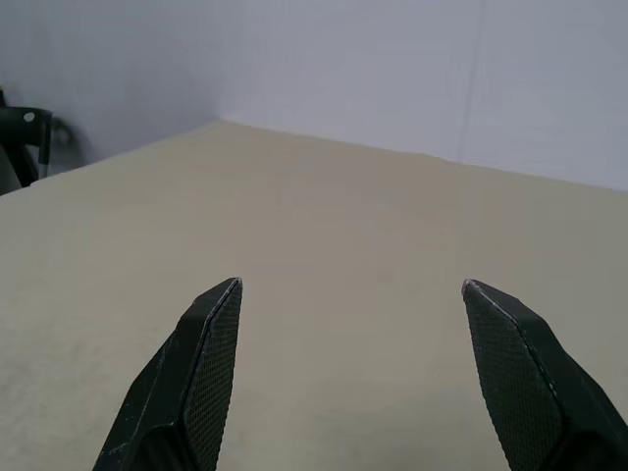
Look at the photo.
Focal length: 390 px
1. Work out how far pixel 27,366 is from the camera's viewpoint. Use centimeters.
Depth: 26.4cm.
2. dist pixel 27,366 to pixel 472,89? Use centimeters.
Straight line: 58.2cm.
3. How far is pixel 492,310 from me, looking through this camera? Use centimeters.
Pixel 492,310 sits about 8.7cm away.
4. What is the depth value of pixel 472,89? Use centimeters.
Around 54.0cm.
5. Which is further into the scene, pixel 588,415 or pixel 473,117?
Pixel 473,117, by depth.
